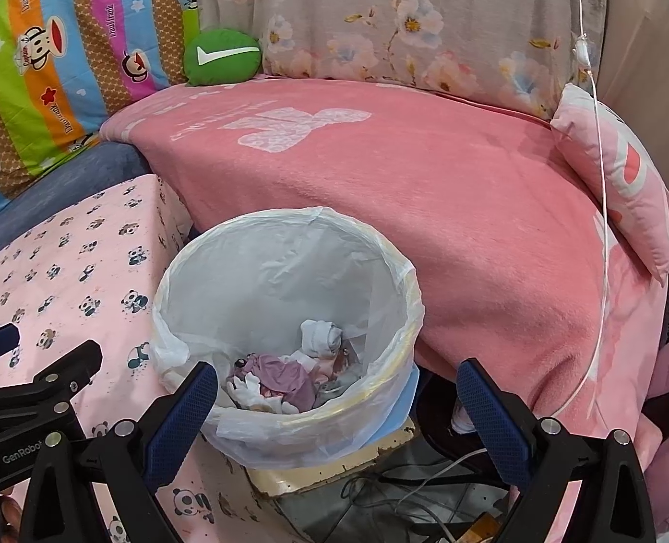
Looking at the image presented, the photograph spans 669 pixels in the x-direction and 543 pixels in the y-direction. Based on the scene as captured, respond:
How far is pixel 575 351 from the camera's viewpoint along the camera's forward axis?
0.210 meters

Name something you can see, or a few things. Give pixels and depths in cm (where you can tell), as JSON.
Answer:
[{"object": "floor", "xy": [400, 492]}, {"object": "pink blanket", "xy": [456, 191], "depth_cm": 33.3}, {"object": "collected trash", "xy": [287, 369], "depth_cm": 38.3}, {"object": "lined bin", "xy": [383, 259], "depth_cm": 29.5}]

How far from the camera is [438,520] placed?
595 mm

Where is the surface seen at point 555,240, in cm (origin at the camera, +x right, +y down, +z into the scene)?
(25.5, -3.9, 27.5)

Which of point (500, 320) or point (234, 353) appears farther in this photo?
point (234, 353)

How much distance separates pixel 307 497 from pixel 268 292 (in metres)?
0.677

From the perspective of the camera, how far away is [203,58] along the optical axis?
0.927 metres

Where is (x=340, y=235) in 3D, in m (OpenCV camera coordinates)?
(0.006, -0.040, 0.334)

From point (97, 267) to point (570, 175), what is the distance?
2.514 ft

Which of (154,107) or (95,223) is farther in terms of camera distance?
(154,107)

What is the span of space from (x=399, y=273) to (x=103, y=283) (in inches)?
13.15

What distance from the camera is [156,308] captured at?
9.04 inches

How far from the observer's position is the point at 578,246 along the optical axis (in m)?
0.271

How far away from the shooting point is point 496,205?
1.034ft

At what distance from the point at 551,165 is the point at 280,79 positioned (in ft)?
3.421

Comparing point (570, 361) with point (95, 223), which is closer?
point (570, 361)

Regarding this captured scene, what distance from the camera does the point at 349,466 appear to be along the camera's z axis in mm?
356

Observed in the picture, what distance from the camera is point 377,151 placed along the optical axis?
40.9 centimetres
